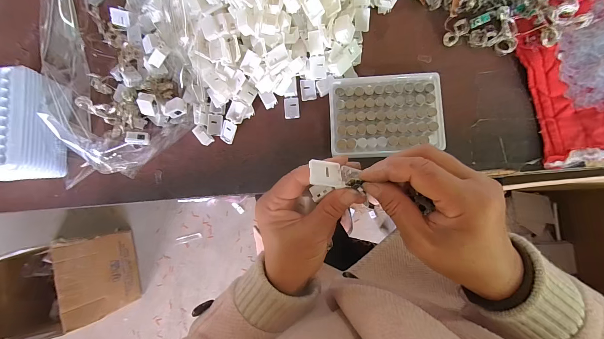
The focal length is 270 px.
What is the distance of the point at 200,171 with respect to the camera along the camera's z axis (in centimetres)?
37.0

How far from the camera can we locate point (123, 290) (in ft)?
3.278

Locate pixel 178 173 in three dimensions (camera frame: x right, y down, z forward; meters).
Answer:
(-0.168, 0.006, 0.371)

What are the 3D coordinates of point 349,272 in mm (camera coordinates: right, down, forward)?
(64, 139, 369)

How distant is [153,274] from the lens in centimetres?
108.2

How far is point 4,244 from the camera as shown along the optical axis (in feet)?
4.074

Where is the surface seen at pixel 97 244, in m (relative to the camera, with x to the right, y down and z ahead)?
(-0.666, 0.245, 0.894)

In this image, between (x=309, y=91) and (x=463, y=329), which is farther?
(x=309, y=91)

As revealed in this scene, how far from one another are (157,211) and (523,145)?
46.09 inches

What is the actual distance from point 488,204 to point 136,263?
125.2 centimetres

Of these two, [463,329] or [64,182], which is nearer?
[463,329]

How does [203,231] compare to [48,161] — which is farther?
[203,231]

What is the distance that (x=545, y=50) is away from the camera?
13.02 inches

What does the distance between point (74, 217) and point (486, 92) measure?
4.803 ft

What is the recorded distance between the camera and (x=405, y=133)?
1.056ft

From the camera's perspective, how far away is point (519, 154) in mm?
329

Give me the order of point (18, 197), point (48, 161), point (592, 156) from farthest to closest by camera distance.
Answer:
point (18, 197)
point (48, 161)
point (592, 156)

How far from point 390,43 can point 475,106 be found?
13.5 centimetres

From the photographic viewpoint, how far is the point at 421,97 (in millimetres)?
323

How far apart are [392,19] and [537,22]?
16.7 cm

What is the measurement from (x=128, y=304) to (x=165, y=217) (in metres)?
0.337

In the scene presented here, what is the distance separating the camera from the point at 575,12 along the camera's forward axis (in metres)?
0.330

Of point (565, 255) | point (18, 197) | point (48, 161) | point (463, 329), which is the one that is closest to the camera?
point (463, 329)
